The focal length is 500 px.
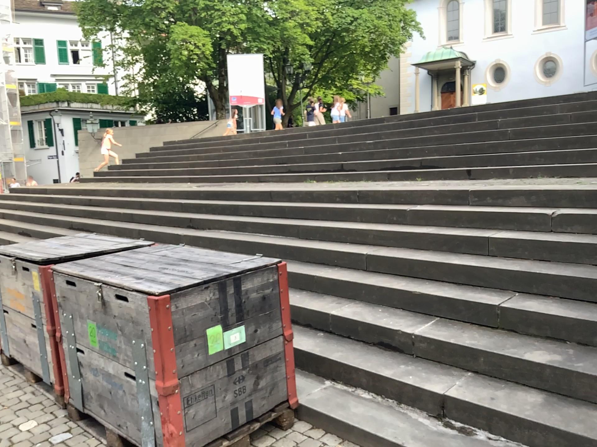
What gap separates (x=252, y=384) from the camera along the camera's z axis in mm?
2607

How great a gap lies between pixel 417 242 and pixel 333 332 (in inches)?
47.8

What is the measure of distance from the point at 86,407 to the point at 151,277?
1.23 m

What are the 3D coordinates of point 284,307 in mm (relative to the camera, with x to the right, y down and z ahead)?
(-49, 456, 2717)

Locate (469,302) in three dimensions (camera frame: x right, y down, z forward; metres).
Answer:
(1.16, 0.52, 3.31)

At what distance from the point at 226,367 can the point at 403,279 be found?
177 cm

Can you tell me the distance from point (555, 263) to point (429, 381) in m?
1.28

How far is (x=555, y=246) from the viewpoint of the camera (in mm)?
3430

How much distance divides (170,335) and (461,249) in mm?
2494

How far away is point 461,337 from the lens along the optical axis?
2.98 metres

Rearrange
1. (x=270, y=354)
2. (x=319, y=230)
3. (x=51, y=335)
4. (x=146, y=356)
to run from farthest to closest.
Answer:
(x=319, y=230) > (x=51, y=335) > (x=270, y=354) > (x=146, y=356)

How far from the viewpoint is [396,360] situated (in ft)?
9.90

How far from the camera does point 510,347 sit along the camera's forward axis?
2.79 meters

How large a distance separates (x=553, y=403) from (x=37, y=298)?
3256 millimetres

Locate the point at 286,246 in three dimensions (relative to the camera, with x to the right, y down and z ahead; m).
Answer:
(-0.06, 0.22, 4.85)

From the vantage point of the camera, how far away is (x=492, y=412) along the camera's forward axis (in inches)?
94.8

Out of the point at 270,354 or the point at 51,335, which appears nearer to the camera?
the point at 270,354

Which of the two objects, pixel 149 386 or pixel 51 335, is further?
pixel 51 335

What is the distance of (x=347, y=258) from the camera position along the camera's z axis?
170 inches

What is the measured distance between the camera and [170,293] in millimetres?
2256

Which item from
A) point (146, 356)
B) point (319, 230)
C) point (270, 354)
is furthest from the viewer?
point (319, 230)

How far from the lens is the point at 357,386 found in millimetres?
2969
